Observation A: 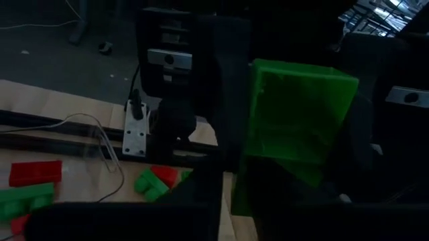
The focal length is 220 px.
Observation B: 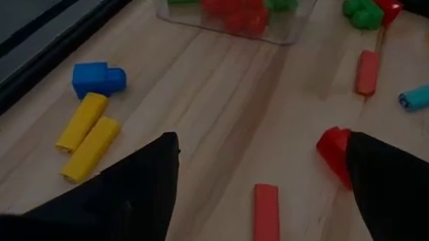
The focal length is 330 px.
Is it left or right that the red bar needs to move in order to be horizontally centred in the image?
Left

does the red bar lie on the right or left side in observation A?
Left

